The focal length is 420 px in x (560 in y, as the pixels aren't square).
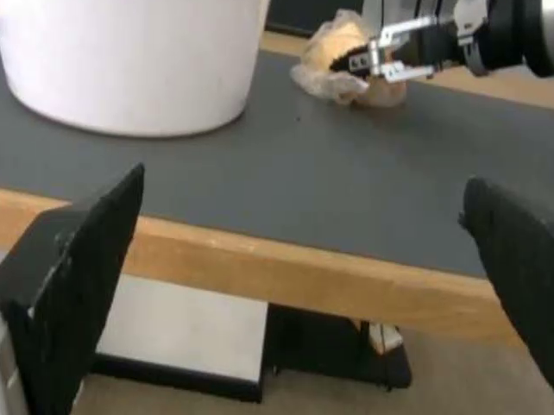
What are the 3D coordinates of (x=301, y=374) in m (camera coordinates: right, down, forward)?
(0.073, 0.377, 1.273)

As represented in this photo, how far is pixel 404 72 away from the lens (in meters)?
0.375

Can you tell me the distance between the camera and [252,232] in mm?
231

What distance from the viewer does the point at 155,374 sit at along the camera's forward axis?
1.141 meters

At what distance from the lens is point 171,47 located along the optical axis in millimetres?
262

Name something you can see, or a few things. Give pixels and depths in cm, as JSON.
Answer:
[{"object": "bag", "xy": [324, 50], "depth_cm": 42.1}, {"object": "bowl", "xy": [124, 35], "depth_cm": 25.0}]

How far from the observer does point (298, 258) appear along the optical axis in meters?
0.223

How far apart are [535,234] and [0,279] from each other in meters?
0.116

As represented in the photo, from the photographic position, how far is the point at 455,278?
23.1cm

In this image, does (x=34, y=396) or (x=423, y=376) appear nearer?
(x=34, y=396)

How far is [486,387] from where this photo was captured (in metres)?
1.375

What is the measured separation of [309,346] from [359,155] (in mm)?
1050

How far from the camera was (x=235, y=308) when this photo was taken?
1097mm

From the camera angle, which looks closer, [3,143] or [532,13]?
[3,143]

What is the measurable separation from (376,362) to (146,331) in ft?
2.297

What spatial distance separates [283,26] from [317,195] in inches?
19.15

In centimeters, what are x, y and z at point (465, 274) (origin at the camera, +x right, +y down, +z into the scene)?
(10.4, 2.8, 23.4)

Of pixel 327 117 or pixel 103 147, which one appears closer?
pixel 103 147
